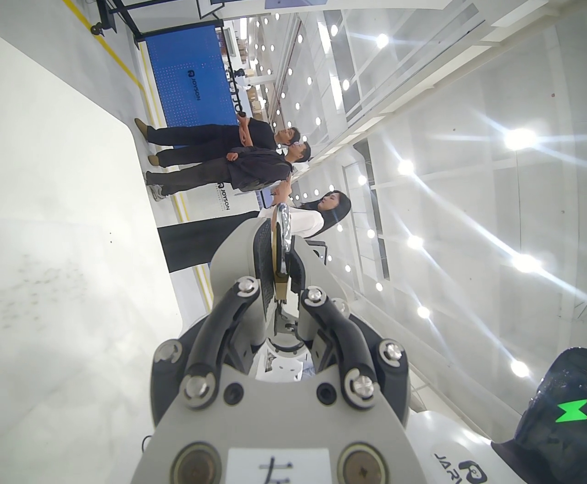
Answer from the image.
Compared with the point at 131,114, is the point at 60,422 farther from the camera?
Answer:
No.
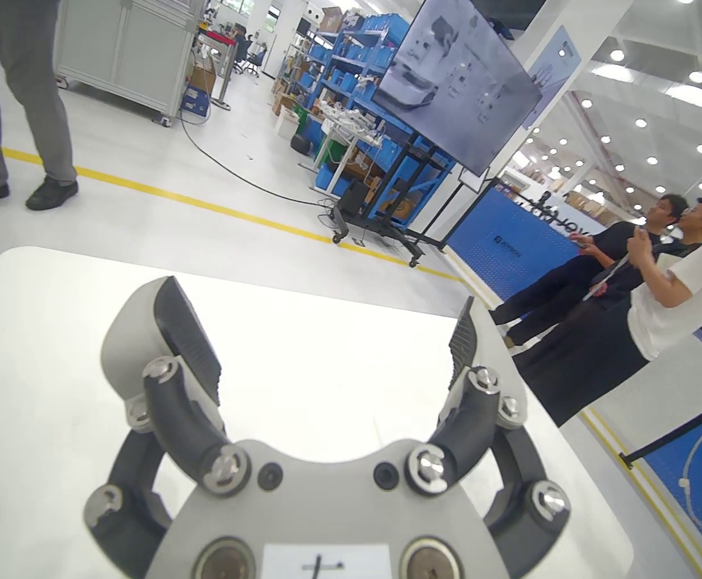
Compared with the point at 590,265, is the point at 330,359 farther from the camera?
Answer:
No.
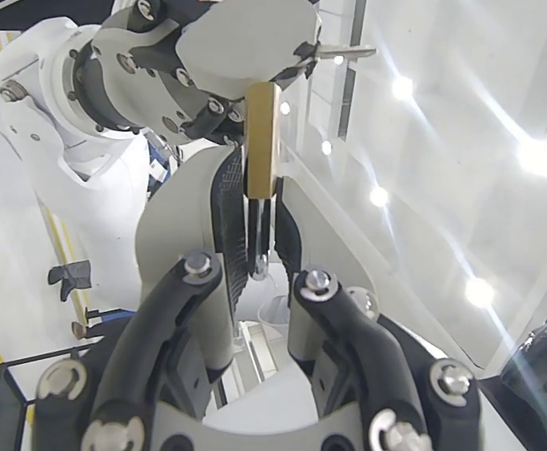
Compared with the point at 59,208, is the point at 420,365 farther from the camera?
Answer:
No.
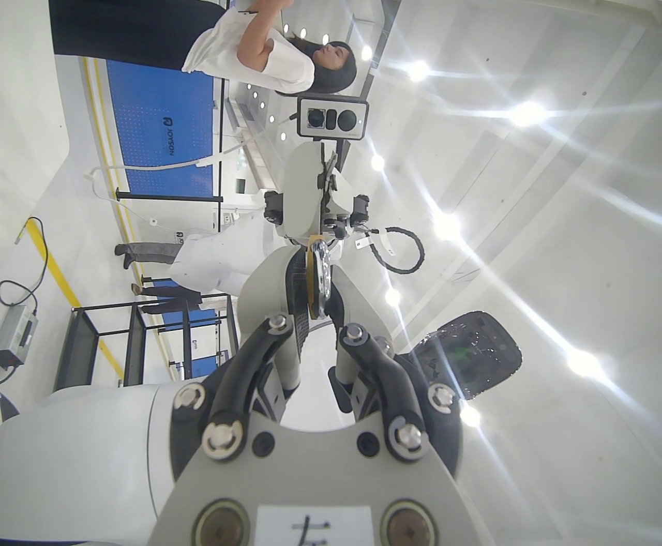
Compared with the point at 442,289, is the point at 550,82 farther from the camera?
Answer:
No.
